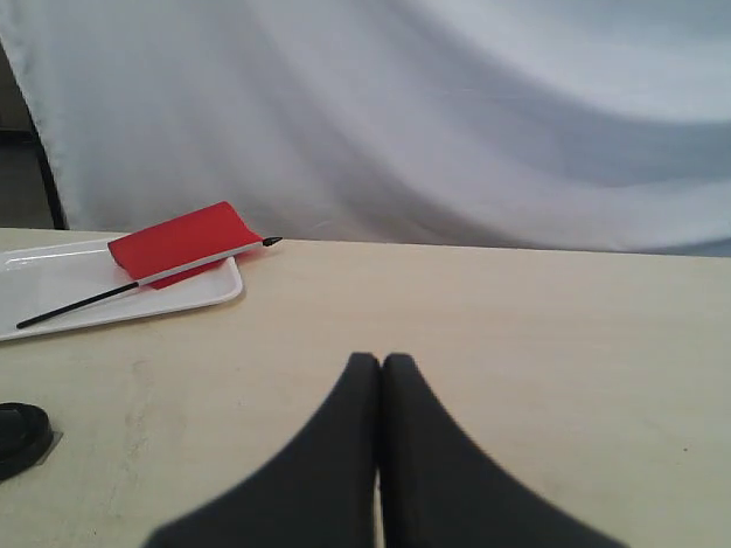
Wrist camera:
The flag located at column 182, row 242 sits 0.631 m from the camera.
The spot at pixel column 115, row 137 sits 1.170 m from the camera.
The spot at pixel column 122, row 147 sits 1.179 m from the camera.
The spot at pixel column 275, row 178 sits 1.141 m from the camera.
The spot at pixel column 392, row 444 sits 0.091 m from the camera.
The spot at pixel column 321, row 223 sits 1.178 m from the camera.
